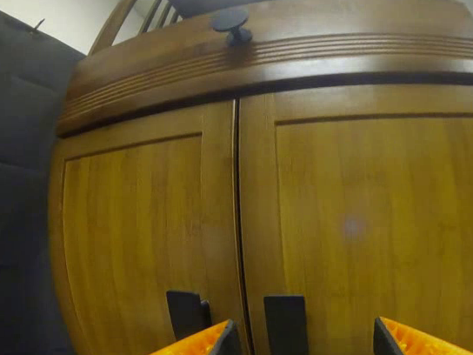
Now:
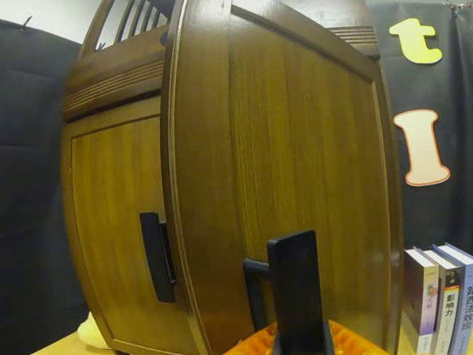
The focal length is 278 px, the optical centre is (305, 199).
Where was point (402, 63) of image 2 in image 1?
hidden
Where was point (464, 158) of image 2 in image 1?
out of view
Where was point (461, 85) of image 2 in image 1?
out of view
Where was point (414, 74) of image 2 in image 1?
hidden
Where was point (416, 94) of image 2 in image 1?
hidden
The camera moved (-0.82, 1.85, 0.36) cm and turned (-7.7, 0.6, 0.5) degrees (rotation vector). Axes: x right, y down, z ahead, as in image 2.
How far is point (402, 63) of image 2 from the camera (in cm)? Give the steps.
Same point in image 1: hidden, so can't triangulate
Depth ≈ 63.2 cm
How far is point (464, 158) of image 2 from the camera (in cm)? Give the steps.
Same point in image 1: out of view, so can't triangulate
Depth ≈ 64.1 cm
